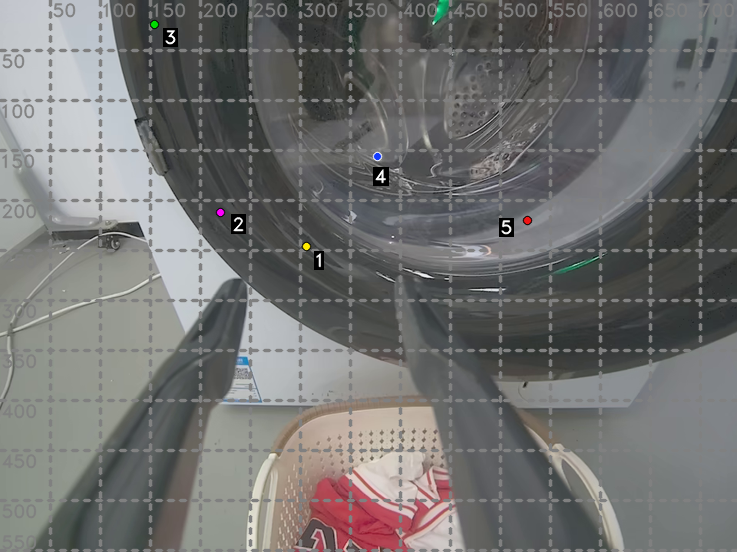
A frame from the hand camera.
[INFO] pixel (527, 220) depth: 39 cm
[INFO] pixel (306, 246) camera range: 36 cm
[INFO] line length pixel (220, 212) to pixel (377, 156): 16 cm
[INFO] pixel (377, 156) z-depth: 38 cm
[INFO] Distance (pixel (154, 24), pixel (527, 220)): 36 cm
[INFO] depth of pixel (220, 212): 33 cm
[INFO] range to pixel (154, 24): 25 cm
